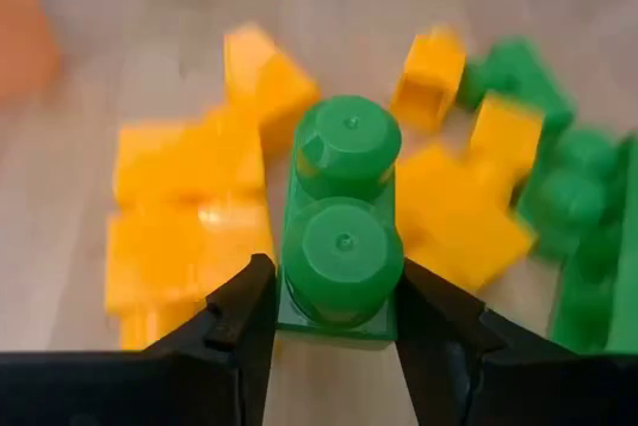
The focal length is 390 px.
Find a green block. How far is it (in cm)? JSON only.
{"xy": [342, 257], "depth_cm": 7.6}
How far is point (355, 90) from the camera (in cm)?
24.0
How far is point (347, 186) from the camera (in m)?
0.091
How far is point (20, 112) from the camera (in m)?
0.213
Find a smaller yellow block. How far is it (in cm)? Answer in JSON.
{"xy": [503, 141], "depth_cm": 18.4}
